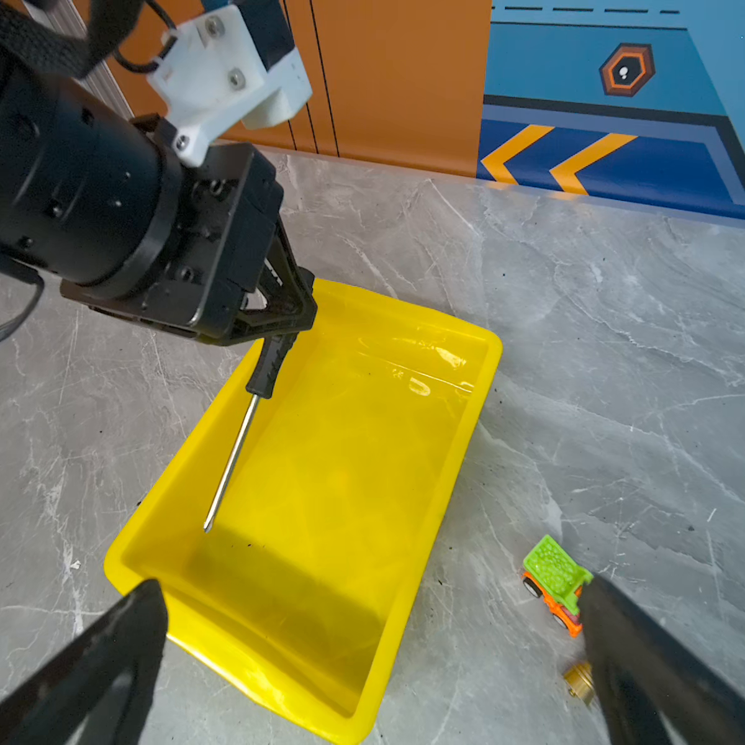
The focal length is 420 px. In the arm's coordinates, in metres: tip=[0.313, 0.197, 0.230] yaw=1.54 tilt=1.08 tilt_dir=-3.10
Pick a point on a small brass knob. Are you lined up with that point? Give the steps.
Small brass knob: pixel (580, 683)
Going straight down, the gripper lands at: (419, 654)
Gap right in the picture: about 0.092 m
Gap up in the picture: about -0.014 m
Picture right, in the arm's axes = (cos(yaw), sin(yaw)) = (cos(1.54), sin(1.54)) = (0.031, 1.000)
Picture up, in the arm's axes = (-sin(yaw), cos(yaw)) = (-1.000, 0.031)
Move = gap right * picture right + gap up * picture up = 0.092 * (0.031, 1.000) + (-0.014) * (-1.000, 0.031) = (0.017, 0.092) m
Goal = tip + move = (0.313, 0.197) + (0.017, 0.092) = (0.330, 0.289) m
Length of the move = sqrt(0.017^2 + 0.092^2) = 0.094 m
Lined up (within 0.02 m)? 0.094 >= 0.02, so no
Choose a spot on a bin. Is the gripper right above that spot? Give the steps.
Bin: pixel (408, 310)
Going straight down, the gripper lands at: (419, 654)
Gap right in the picture: about 0.005 m, ignoring height (the point only appears left of the landing spot because of the viewpoint)
Gap up in the picture: about 0.208 m
Picture right, in the arm's axes = (cos(yaw), sin(yaw)) = (cos(1.54), sin(1.54)) = (0.031, 1.000)
Picture up, in the arm's axes = (-sin(yaw), cos(yaw)) = (-1.000, 0.031)
Move = gap right * picture right + gap up * picture up = 0.005 * (0.031, 1.000) + 0.208 * (-1.000, 0.031) = (-0.208, 0.011) m
Goal = tip + move = (0.313, 0.197) + (-0.208, 0.011) = (0.105, 0.208) m
Length of the move = sqrt((-0.208)^2 + 0.011^2) = 0.208 m
Lined up (within 0.02 m)? 0.208 >= 0.02, so no
